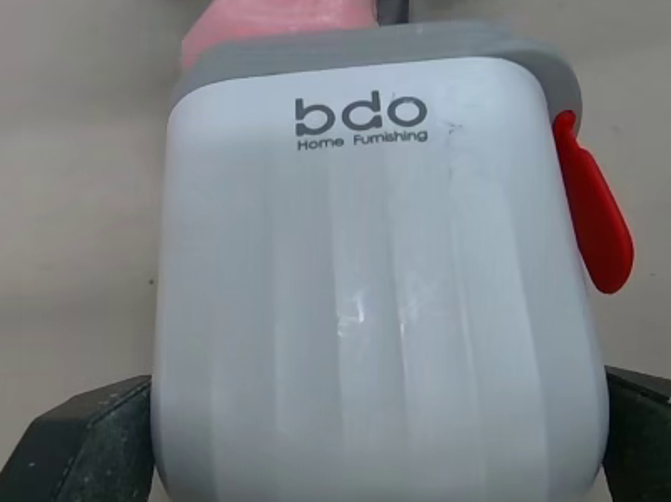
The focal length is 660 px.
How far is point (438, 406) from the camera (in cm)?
7.7
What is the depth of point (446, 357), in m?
0.079
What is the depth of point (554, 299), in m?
0.084
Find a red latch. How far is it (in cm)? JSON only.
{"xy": [596, 219], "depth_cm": 10.7}
